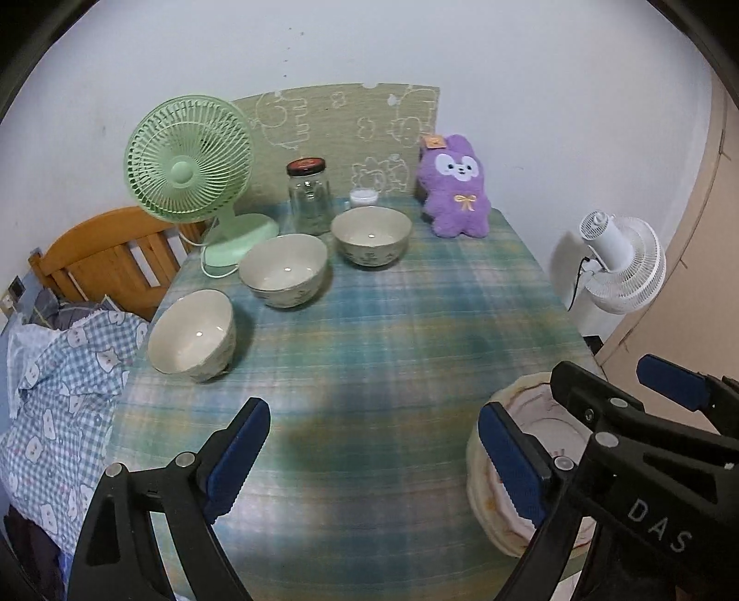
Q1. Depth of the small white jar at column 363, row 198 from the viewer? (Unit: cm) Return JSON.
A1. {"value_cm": 47.3}

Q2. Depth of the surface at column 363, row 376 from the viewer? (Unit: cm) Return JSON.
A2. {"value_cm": 32.6}

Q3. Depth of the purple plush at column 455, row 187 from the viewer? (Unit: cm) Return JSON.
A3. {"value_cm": 46.7}

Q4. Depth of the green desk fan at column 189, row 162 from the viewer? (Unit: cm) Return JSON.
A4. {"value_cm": 27.9}

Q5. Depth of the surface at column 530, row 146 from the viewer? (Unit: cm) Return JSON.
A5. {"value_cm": 49.2}

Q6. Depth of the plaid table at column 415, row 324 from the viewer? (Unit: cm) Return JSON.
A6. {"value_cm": 37.5}

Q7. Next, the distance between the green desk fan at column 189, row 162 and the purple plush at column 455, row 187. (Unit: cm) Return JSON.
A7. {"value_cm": 44.2}

